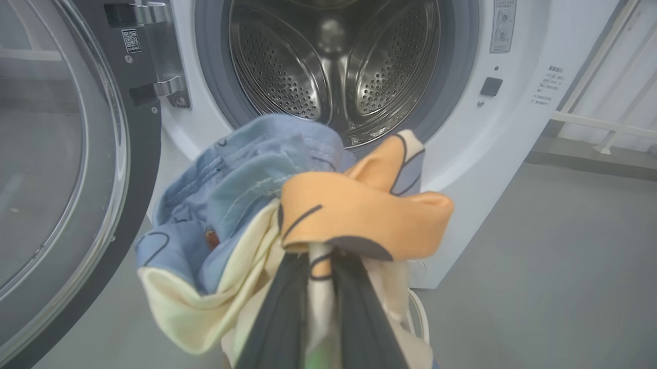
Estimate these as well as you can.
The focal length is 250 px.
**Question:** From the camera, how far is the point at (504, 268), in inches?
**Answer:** 25.7 in

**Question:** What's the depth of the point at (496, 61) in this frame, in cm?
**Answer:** 29.5 cm

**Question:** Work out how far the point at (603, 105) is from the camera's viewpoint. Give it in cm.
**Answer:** 102.6 cm

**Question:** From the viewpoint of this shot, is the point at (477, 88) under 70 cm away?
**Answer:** yep

